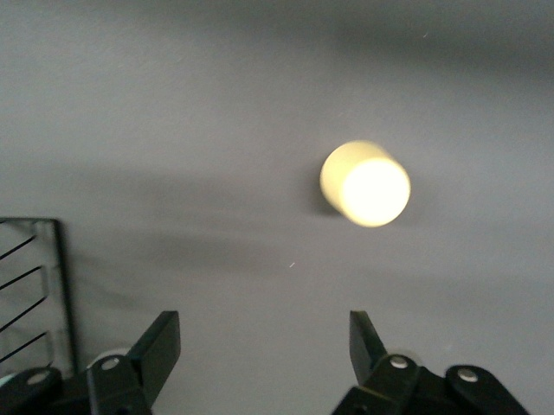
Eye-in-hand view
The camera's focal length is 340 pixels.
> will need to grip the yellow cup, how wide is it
The yellow cup has a width of 0.064 meters.
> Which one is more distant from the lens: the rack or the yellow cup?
Of the rack and the yellow cup, the one sitting further away is the rack.
